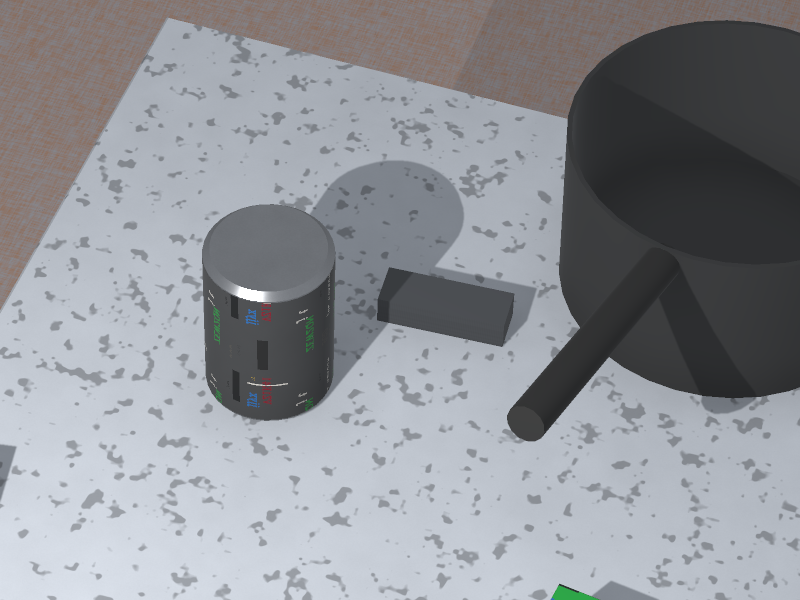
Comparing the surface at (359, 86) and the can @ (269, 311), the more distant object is the surface at (359, 86).
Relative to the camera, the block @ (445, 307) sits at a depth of 5.9 feet.
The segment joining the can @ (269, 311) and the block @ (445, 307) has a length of 0.5 feet.
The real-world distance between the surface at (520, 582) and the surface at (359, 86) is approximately 1.3 feet.
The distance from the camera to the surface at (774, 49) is 6.1 feet.
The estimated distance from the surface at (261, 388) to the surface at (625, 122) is 1.0 feet.
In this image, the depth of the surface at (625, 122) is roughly 6.1 feet.
